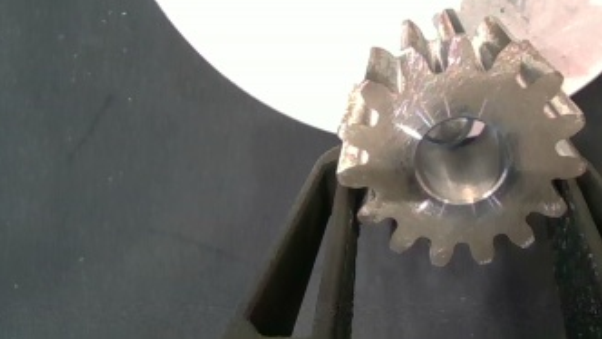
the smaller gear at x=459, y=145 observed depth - 101 mm
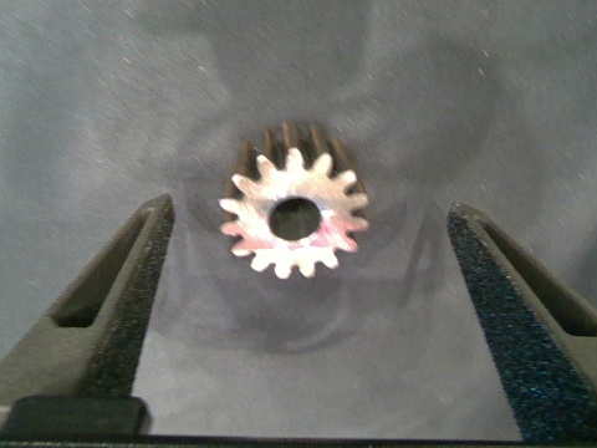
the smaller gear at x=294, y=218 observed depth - 115 mm
